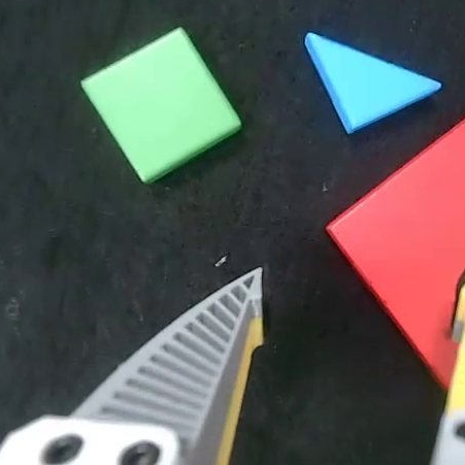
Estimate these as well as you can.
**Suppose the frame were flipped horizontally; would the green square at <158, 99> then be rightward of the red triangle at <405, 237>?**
Yes

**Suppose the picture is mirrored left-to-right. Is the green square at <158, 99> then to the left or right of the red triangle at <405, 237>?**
Right

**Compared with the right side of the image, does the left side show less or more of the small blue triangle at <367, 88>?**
Less

